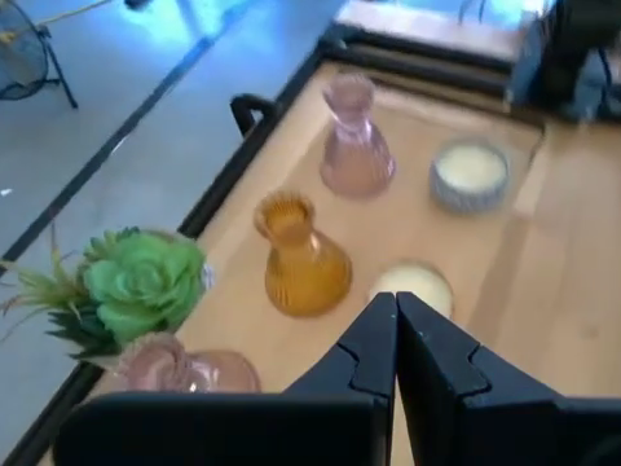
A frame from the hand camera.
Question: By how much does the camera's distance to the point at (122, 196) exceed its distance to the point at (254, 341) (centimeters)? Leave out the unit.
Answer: 144.8

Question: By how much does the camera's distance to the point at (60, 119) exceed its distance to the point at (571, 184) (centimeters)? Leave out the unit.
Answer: 156.3

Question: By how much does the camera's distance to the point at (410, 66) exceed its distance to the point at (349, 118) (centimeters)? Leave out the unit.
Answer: 32.6

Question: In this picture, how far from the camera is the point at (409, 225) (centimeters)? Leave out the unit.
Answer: 34.5

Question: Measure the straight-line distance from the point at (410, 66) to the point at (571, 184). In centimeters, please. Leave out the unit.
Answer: 29.9

